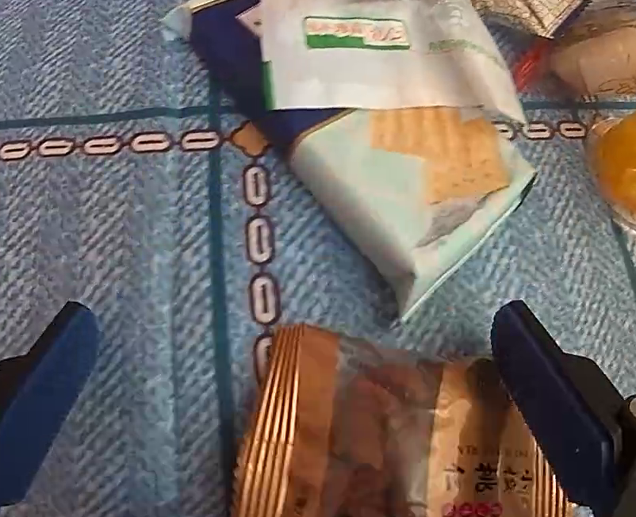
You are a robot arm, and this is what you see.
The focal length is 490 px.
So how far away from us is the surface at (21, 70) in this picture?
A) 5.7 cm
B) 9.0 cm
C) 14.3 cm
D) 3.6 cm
C) 14.3 cm
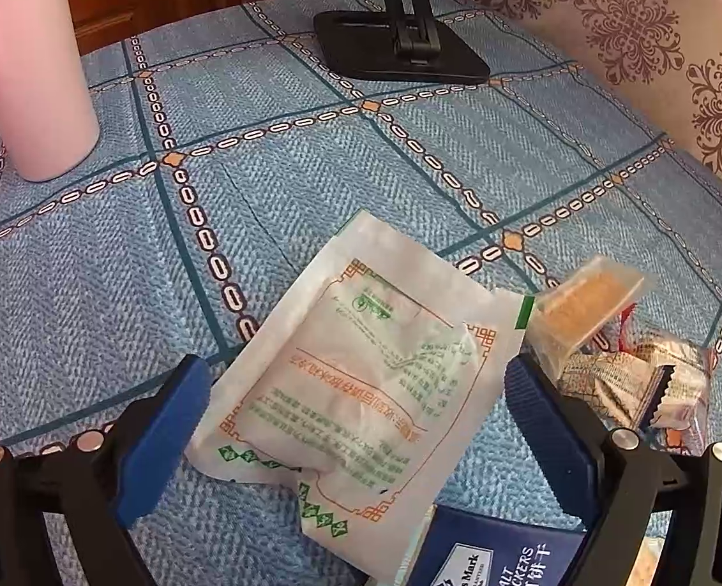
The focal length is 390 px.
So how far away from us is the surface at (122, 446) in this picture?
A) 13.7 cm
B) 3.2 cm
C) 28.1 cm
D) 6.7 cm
D) 6.7 cm
